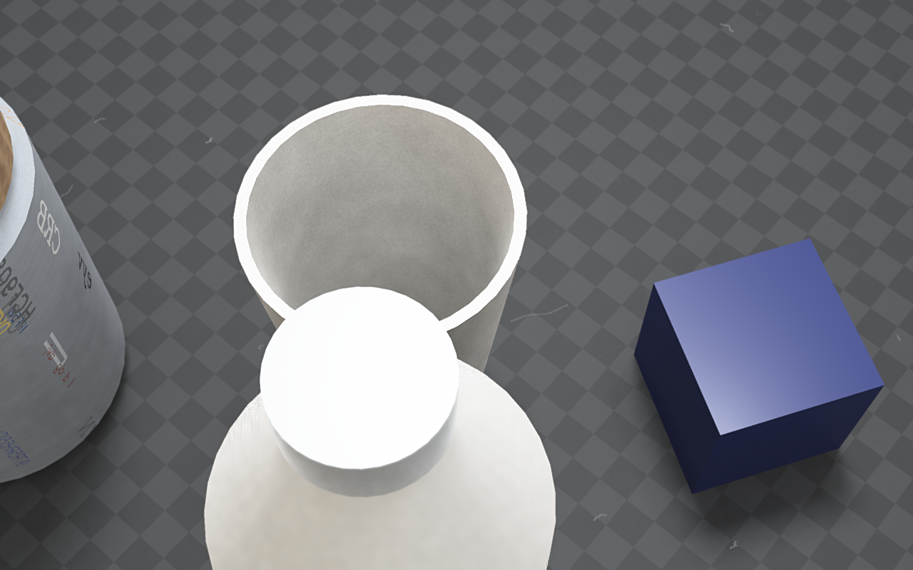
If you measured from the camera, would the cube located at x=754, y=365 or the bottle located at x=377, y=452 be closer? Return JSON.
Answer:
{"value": "bottle"}
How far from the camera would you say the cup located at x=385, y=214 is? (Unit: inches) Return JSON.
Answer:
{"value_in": 14.9}
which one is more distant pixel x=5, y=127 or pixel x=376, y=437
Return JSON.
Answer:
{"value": "pixel x=5, y=127"}
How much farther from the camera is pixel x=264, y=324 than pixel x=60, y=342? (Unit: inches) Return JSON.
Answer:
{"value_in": 2.6}
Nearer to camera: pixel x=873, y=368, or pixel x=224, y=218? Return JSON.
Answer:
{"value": "pixel x=873, y=368"}
